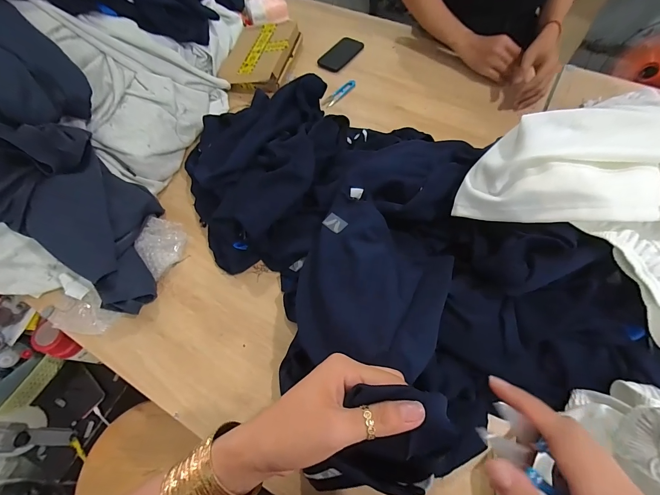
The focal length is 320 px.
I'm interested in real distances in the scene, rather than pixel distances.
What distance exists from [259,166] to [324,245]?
0.685 feet

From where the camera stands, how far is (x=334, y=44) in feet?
3.174

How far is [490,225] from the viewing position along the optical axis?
48.8cm

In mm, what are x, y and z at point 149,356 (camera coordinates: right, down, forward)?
(-324, 195, 567)

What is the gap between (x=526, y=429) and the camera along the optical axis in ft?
0.628

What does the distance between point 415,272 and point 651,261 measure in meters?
0.284

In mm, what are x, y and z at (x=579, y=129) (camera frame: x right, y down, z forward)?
(373, -176, 473)

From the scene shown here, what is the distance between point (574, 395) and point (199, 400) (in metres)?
0.585

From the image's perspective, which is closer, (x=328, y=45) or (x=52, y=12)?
(x=52, y=12)

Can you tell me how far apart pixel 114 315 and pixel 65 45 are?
554 millimetres

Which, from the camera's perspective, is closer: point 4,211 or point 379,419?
point 379,419

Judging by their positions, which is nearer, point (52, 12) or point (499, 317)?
point (499, 317)

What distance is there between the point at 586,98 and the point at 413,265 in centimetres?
71.1

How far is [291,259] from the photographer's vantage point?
60.7 centimetres

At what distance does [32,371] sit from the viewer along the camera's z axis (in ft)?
2.753

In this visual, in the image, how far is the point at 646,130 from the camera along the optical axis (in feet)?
1.448

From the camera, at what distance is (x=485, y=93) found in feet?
2.771

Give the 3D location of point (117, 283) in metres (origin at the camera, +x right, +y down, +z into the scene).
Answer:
(-0.383, 0.066, 0.569)

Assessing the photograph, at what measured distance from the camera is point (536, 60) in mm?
755

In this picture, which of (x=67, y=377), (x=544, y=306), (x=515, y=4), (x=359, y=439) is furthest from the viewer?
(x=67, y=377)

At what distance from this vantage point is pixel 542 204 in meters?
0.426

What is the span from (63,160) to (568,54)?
221.6cm

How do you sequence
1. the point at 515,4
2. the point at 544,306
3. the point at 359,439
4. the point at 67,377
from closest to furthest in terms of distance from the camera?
the point at 359,439
the point at 544,306
the point at 515,4
the point at 67,377
